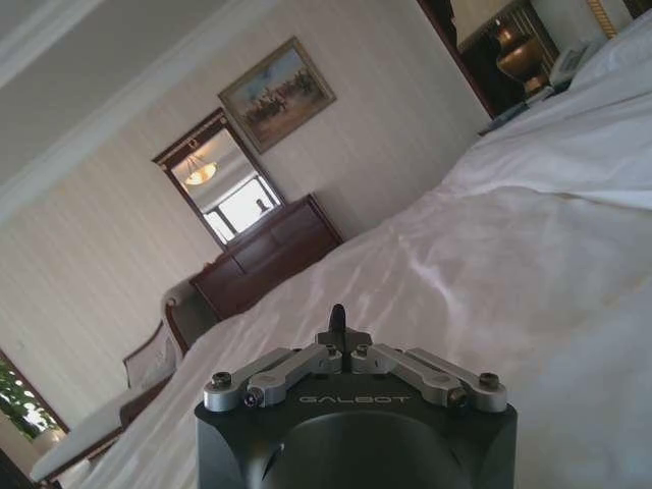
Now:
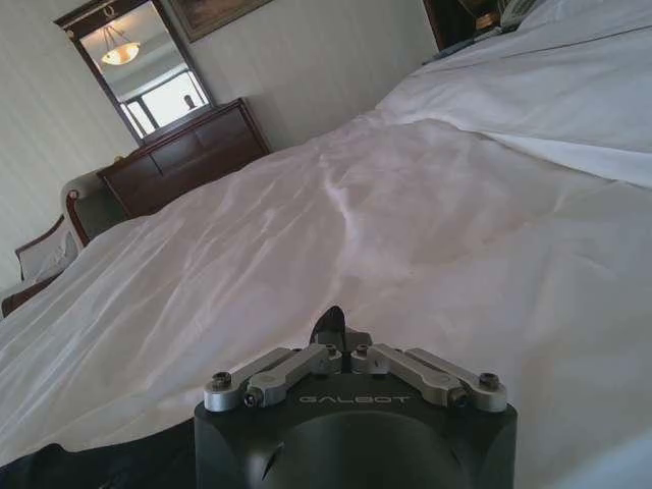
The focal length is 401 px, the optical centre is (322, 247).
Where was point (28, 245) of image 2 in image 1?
[133, 353]
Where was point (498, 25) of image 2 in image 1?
[548, 85]
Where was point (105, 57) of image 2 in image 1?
[188, 179]
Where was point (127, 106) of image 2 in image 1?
[208, 216]
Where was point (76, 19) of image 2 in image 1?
[168, 155]
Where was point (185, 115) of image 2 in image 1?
[261, 217]
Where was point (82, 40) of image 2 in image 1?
[172, 170]
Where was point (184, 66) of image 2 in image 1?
[254, 174]
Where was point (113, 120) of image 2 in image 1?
[199, 231]
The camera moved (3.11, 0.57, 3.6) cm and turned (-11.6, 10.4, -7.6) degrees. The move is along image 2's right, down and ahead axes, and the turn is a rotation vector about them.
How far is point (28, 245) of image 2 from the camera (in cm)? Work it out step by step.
In image 1: (133, 353)
Lens distortion: small
With the camera's turn undone = (133, 353) rotated by (11.6, -10.4, 7.6) degrees = (33, 244)
Disparity in x = 33 - 28 = 5 px, too small to triangulate
Depth ~ 322.7 cm
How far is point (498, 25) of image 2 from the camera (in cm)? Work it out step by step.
In image 1: (548, 85)
Lens distortion: small
With the camera's turn undone = (548, 85) rotated by (11.6, -10.4, 7.6) degrees = (501, 29)
Disparity in y = 29 - 25 = 4 px, too small to triangulate
Depth ~ 177.8 cm
